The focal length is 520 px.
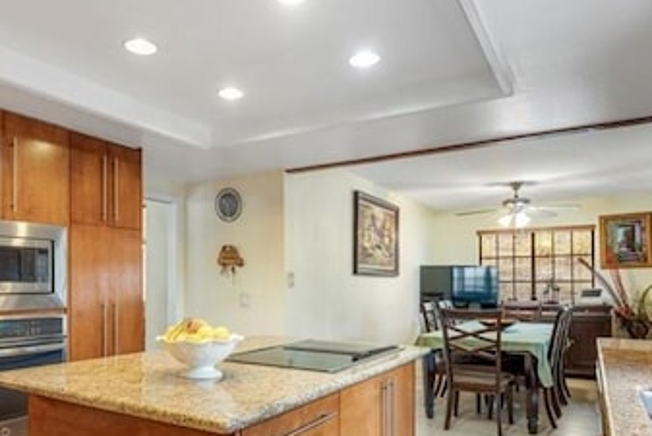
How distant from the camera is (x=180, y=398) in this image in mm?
1380

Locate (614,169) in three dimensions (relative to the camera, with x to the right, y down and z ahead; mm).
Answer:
(2760, -420, 5618)

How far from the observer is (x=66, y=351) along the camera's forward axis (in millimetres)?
2810

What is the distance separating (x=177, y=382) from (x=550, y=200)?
6.78m

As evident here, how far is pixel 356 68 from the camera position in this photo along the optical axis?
2753 mm

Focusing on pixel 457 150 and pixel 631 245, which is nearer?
pixel 457 150

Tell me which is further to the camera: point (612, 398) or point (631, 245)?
point (631, 245)

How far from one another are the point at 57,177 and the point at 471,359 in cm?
340

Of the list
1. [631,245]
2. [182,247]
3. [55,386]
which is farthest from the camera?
[631,245]

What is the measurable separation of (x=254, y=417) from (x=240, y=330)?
3.58 metres

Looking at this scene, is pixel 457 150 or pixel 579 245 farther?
pixel 579 245

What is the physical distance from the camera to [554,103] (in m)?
3.13

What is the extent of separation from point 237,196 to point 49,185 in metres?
2.09

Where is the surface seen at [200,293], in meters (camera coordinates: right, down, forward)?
(-1.23, 0.74, 4.89)

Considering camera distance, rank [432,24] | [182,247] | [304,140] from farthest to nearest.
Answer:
[182,247]
[304,140]
[432,24]

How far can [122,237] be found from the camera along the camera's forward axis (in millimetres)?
3314

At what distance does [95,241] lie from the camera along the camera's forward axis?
3.11 metres

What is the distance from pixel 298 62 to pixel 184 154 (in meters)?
1.53

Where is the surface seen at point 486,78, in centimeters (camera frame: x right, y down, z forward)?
(78, -68, 287)

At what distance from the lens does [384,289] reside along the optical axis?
6.63 meters

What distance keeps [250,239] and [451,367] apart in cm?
202

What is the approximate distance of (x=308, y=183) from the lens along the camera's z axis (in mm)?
4929

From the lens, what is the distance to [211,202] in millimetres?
4958
